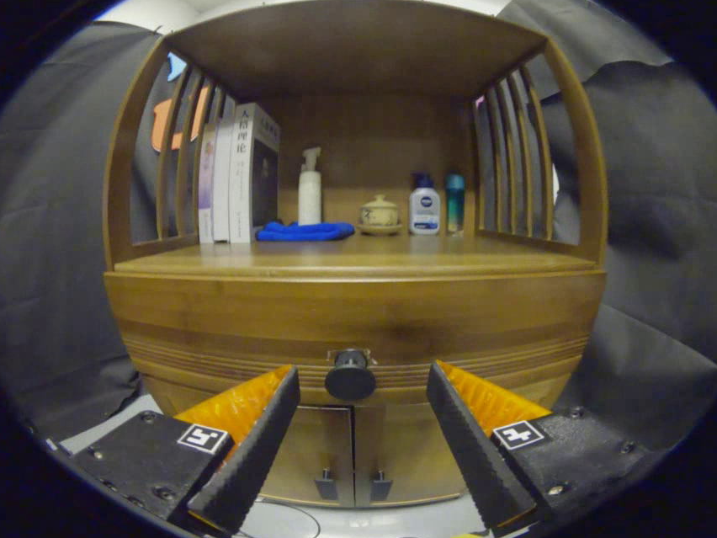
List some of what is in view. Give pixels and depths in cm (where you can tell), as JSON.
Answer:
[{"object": "wooden cabinet", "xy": [356, 317], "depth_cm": 21.1}, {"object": "white pump bottle", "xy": [310, 188], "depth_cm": 52.2}, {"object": "slim teal bottle", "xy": [455, 203], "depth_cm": 55.6}, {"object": "small lidded ceramic jar", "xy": [378, 214], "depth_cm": 50.8}, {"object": "bench", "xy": [356, 260]}, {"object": "floor", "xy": [356, 527]}]

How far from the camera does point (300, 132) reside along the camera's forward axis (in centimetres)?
54.5

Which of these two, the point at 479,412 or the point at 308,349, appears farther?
the point at 308,349

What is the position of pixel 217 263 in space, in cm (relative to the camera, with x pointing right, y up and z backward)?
(-13.6, 0.6, -23.7)

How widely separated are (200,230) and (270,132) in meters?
0.267

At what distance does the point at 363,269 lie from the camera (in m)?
0.212

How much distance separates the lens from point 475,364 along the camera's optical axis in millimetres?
220

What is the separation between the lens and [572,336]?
0.217 metres

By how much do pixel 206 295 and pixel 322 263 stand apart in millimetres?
109

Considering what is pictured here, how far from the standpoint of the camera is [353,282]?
0.672 feet

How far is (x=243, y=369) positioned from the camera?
222mm

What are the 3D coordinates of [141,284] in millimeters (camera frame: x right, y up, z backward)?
(-219, -21, -207)

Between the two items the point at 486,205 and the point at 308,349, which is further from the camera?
the point at 486,205

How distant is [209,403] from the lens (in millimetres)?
89

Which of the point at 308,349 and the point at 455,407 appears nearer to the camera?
the point at 455,407

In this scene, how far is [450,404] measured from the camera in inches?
4.01

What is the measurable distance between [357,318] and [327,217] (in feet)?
1.394

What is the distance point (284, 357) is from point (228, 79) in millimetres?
579
